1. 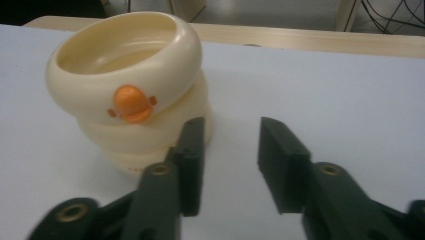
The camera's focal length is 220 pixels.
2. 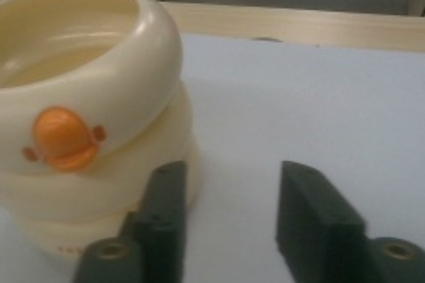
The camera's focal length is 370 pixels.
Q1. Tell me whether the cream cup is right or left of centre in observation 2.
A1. Left.

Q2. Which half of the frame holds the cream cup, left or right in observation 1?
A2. Left.

